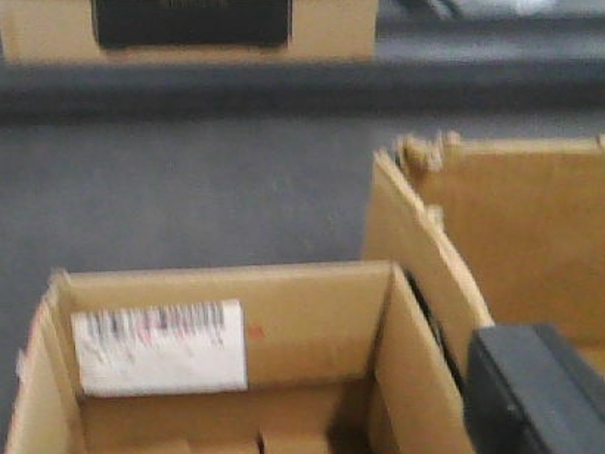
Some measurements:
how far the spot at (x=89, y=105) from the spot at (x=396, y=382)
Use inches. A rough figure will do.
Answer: 23 inches
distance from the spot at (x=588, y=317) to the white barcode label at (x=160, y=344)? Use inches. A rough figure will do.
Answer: 14 inches
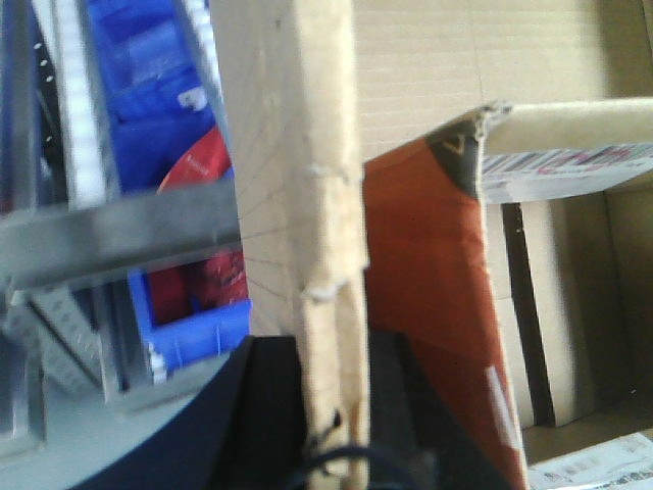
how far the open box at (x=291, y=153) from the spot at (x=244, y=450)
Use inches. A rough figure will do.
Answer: 2 inches
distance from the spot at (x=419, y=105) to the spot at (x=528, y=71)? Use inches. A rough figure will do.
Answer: 3 inches
